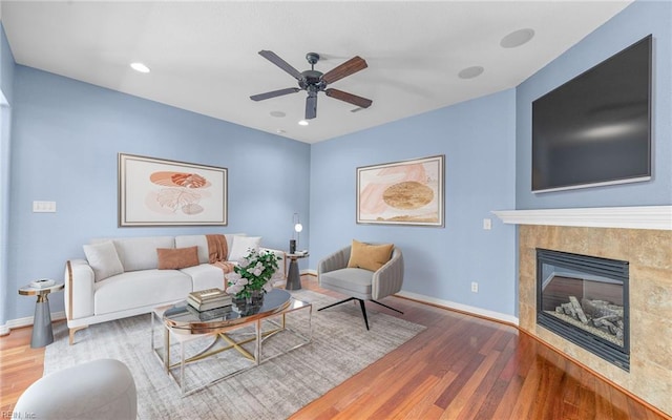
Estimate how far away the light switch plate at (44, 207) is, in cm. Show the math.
Opposite edges: (32, 206), (56, 206)
Real span ≈ 25.4 cm
Span in pixels = 56 - 32 = 24 px
Focal length ≈ 270 px
Distance = focal length · real span / span in pixels = 270 · 25.4 / 24 = 285.8 cm
